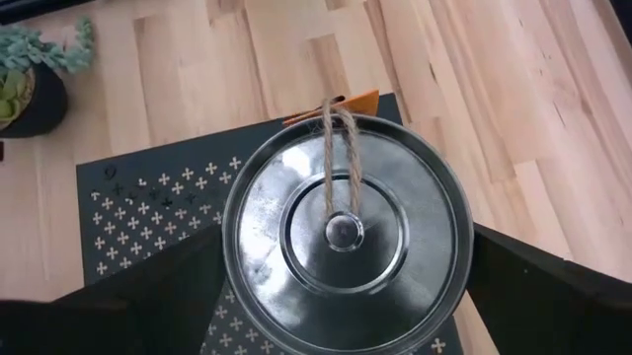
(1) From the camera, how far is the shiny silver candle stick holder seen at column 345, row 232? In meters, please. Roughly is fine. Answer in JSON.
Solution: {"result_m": 0.09}
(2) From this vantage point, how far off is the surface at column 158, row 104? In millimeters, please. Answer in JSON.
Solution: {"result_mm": 362}
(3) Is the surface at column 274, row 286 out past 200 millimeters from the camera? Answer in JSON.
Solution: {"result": false}
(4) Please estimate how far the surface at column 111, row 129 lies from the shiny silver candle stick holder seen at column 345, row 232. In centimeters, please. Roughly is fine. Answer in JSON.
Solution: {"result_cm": 37}
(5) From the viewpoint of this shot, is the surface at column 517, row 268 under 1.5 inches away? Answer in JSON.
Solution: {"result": false}
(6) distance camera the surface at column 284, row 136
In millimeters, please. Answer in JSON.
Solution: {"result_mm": 99}
